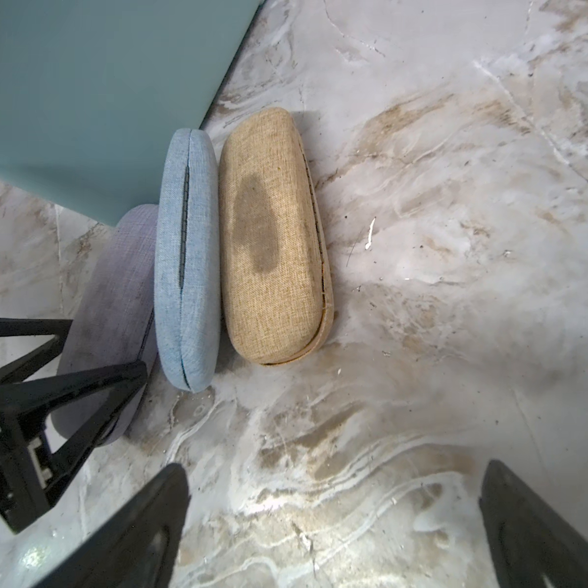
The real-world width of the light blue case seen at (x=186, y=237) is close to 4 centimeters.
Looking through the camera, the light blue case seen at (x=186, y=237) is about 18 centimeters away.
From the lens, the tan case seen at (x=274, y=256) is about 18 centimeters away.
